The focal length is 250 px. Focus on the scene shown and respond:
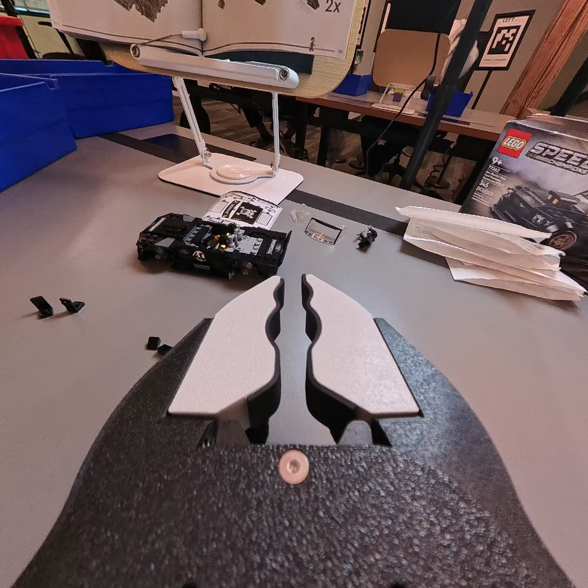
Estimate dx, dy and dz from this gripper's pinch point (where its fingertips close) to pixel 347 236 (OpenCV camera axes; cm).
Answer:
(7.7, -7.3, 20.9)

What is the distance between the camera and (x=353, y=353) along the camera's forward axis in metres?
0.08

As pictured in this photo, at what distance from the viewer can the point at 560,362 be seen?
0.23 meters

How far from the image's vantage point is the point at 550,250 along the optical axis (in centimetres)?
30.0

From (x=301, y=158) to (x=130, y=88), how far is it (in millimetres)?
1616

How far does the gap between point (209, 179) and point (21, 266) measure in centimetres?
28.4

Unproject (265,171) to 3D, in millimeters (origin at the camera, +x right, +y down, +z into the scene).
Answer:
(-54, -237, 477)

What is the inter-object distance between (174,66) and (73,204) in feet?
0.74

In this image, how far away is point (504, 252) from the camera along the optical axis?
0.29 metres

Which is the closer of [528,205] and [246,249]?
[246,249]

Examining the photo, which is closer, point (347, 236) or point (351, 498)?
point (351, 498)

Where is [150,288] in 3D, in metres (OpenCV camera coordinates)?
(-0.143, -0.005, 0.246)

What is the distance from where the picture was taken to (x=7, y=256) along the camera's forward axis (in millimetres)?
257

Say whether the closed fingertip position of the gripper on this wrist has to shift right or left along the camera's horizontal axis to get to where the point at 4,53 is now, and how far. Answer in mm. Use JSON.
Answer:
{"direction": "left", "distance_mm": 653}

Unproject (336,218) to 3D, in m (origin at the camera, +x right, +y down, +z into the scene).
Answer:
(0.066, -0.118, 0.387)

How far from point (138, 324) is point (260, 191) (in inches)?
11.65

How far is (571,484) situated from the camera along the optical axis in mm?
162

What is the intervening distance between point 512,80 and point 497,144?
396.8cm

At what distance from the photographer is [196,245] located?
0.859ft

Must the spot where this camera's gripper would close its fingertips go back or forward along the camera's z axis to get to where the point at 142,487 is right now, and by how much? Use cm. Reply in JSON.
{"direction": "back", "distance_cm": 9.8}

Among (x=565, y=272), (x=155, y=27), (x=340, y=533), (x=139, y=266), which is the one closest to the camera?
(x=340, y=533)

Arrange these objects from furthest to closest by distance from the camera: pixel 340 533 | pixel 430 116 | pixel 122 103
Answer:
pixel 122 103 → pixel 430 116 → pixel 340 533

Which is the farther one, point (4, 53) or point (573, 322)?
point (4, 53)

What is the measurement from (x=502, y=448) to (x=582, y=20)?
2.62m

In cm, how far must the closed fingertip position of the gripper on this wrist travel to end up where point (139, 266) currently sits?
20.9

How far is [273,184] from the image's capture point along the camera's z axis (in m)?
0.45

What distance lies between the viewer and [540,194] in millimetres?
331
